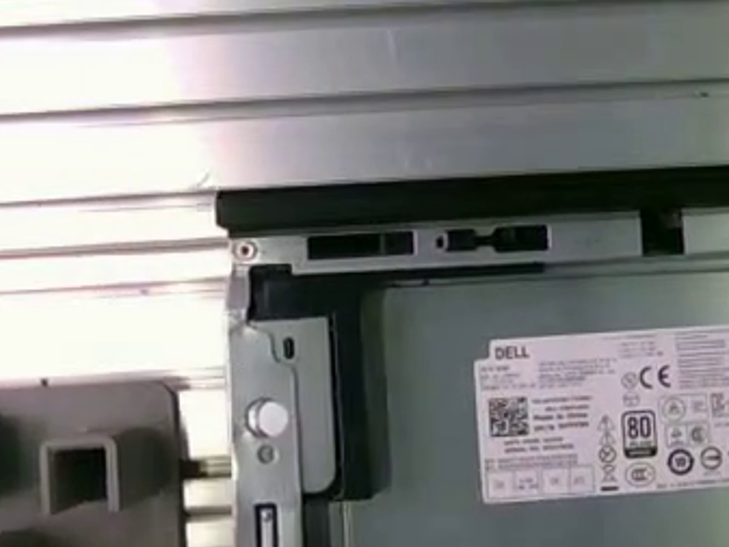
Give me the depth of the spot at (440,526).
21.9 centimeters
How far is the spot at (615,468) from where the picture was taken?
21.6 centimeters
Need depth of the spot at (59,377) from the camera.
39.4 centimeters
